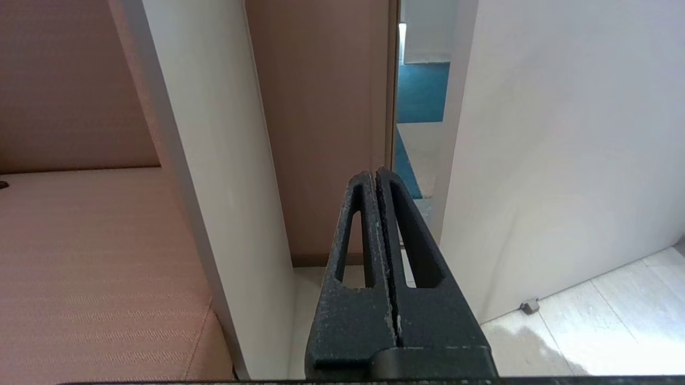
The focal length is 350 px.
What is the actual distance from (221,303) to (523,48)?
1.800 ft

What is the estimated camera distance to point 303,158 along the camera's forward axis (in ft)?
3.011

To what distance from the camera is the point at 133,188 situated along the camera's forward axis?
715 millimetres

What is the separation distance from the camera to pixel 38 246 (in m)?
0.576

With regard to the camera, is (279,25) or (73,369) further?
(279,25)

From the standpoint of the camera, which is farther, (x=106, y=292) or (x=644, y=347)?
(x=644, y=347)

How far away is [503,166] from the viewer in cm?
60.8

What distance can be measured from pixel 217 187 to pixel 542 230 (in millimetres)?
675

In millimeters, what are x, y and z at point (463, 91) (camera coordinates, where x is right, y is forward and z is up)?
(179, 510, 158)

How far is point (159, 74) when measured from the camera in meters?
0.327

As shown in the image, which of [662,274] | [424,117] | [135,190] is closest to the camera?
[135,190]

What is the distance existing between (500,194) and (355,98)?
0.401 metres

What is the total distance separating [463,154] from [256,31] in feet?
1.641

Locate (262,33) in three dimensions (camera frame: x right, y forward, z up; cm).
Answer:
(-16.8, 73.2, 34.9)

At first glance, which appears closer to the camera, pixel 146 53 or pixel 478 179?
pixel 146 53

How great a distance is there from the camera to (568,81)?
1.804ft

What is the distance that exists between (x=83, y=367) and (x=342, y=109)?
0.684 metres

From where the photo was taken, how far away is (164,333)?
1.392 ft

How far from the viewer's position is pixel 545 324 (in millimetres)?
869

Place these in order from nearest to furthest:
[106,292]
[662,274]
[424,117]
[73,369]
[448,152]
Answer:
[73,369]
[106,292]
[448,152]
[662,274]
[424,117]

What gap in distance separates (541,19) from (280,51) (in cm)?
50.9

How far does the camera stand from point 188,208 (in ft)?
1.262

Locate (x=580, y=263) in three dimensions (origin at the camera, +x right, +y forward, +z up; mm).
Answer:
(622, 895, -171)
